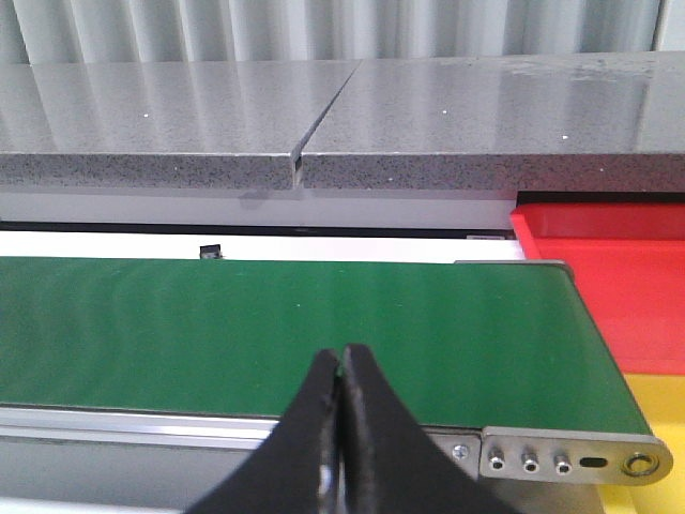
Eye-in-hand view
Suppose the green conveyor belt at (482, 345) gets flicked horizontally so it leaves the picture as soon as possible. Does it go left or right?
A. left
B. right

B. right

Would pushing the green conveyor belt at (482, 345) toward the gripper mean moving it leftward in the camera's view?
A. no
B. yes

B. yes

